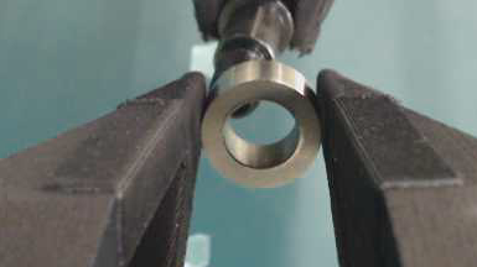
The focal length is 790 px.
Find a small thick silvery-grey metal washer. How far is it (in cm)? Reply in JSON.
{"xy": [240, 87], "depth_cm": 13.1}
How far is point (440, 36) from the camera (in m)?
0.368
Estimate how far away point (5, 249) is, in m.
0.062
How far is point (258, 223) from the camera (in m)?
0.298
